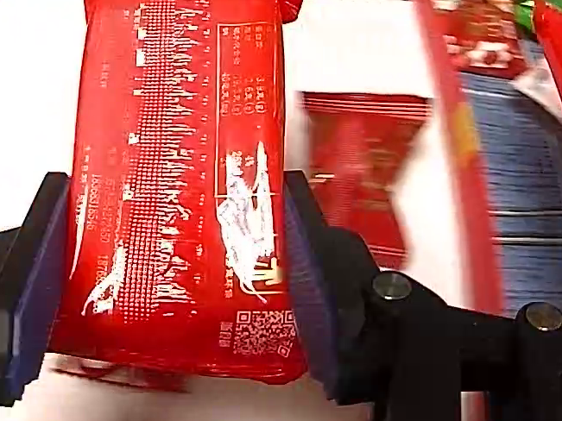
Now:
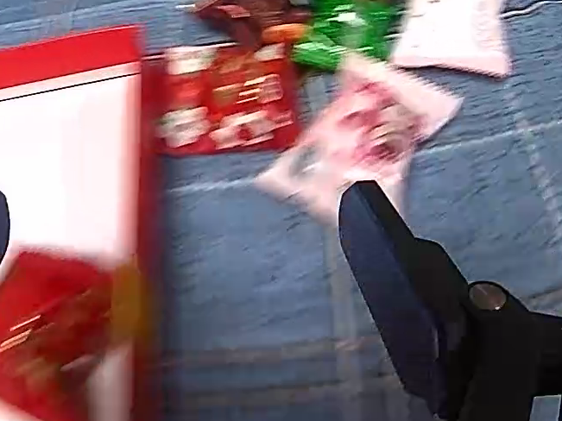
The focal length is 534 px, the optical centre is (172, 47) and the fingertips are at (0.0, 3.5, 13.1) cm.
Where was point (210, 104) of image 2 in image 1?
[460, 33]
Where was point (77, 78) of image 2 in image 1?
out of view
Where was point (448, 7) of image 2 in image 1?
out of view
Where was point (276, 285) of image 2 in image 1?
[517, 165]
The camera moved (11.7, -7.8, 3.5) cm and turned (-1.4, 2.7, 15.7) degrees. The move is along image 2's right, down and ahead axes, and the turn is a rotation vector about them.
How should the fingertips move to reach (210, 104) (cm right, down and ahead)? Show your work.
Match in image 1: (460, 33)
Lens distortion: too large to triangulate
Depth by eye ≈ 22.9 cm
Right of the camera = (x − centre x) × depth / focal length = (210 − 172) × 22.9 / 534 = 1.6 cm
Down from the camera = (y − centre y) × depth / focal length = (104 − 47) × 22.9 / 534 = 2.4 cm
From the fingertips = (right, down, depth) − fingertips = (1.6, 2.4, 22.9) − (0.0, 3.5, 13.1) = (1.6, -1.1, 9.8) cm
Would closing now pinch that exact spot? no
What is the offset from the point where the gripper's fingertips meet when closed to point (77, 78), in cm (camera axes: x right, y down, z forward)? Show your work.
Match in image 1: out of view, so can't triangulate
Depth by eye ≈ 25.4 cm
Right of the camera = (x − centre x) × depth / focal length = (77 − 172) × 25.4 / 534 = -4.5 cm
Down from the camera = (y − centre y) × depth / focal length = (78 − 47) × 25.4 / 534 = 1.5 cm
From the fingertips = (right, down, depth) − fingertips = (-4.5, 1.5, 25.4) − (0.0, 3.5, 13.1) = (-4.5, -2.0, 12.3) cm
Would closing now pinch that exact spot? no
